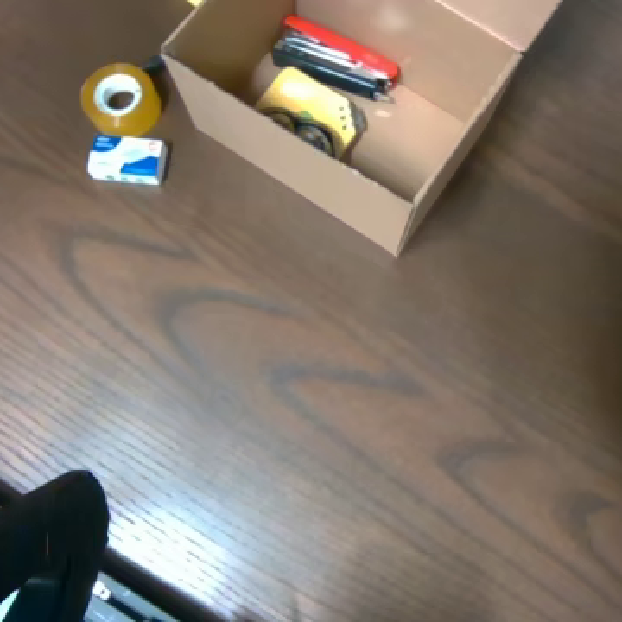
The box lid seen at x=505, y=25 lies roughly 0.365 metres from the fingertips.
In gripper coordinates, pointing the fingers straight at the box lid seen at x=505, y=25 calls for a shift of 0.091 metres right and 0.089 metres up.
